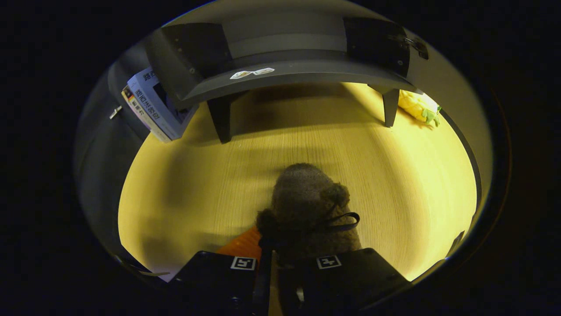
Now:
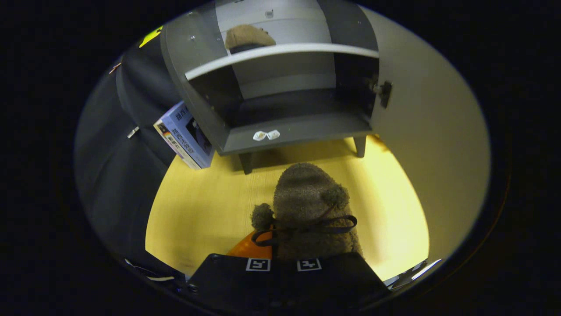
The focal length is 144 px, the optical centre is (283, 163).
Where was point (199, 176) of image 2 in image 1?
[169, 149]
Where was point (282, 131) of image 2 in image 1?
[278, 68]
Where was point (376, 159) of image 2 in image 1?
[406, 131]
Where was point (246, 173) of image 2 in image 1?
[223, 142]
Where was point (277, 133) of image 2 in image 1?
[270, 69]
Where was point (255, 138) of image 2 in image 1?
[234, 77]
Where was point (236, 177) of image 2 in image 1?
[210, 147]
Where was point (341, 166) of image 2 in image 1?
[365, 133]
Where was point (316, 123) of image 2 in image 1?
[330, 64]
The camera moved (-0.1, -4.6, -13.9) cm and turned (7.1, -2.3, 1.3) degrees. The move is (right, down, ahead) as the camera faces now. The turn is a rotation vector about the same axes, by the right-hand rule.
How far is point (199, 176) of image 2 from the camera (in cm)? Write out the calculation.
In image 1: (169, 149)
Lens distortion: too large to triangulate
Depth ~ 43.8 cm
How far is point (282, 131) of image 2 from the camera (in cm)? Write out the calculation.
In image 1: (278, 68)
Lens distortion: too large to triangulate
Depth ~ 31.0 cm
